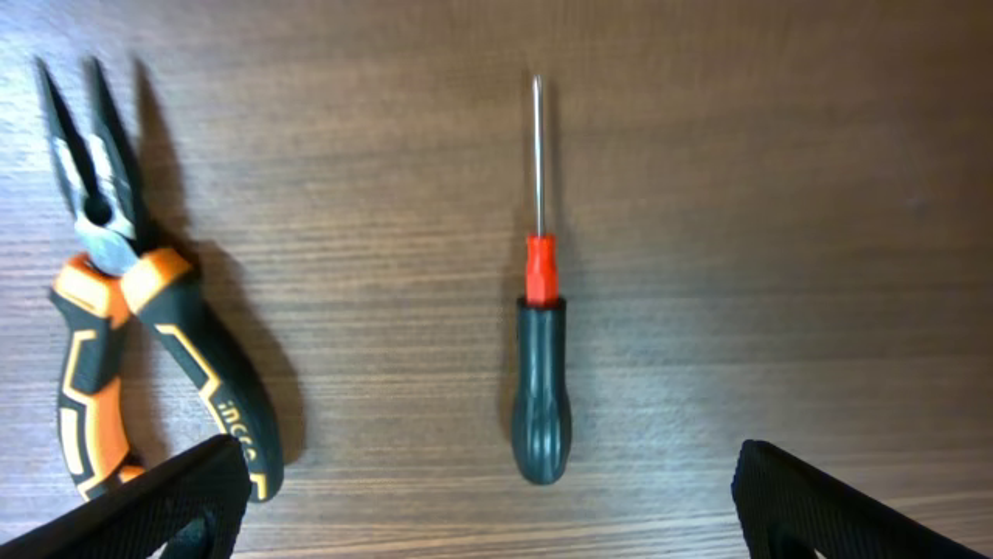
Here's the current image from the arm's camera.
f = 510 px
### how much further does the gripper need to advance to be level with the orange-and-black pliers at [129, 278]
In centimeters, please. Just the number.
7.5

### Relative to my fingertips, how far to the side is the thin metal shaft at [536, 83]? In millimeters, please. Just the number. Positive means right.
+14

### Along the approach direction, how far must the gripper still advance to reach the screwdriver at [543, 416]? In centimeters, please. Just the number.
7.4

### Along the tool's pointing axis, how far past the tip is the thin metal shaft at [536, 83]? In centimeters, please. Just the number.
10.3

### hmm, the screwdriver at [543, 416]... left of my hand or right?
right

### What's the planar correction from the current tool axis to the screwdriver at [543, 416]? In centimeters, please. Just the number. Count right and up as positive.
+1.9, -5.1

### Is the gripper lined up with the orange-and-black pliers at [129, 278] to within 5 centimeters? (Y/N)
N

